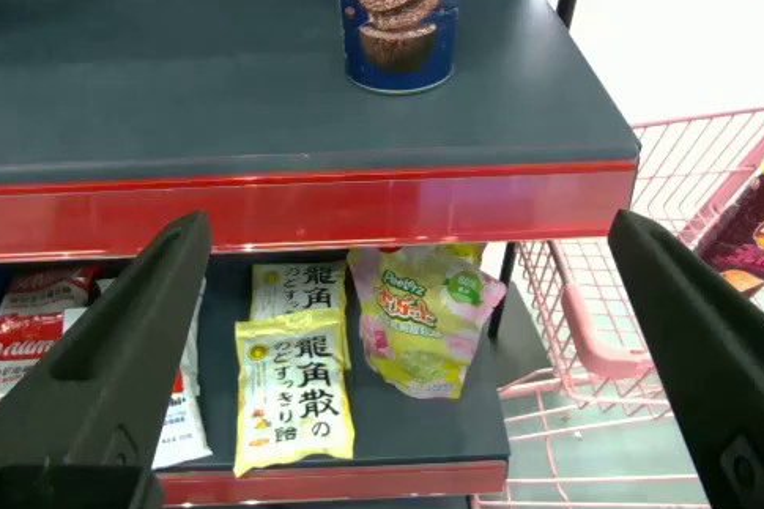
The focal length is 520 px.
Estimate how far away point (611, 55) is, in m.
2.106
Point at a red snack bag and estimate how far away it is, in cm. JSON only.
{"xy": [52, 290], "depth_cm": 65.7}
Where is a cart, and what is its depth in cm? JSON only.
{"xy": [602, 366], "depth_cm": 39.8}
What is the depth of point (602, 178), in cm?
24.6
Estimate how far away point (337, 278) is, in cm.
66.6
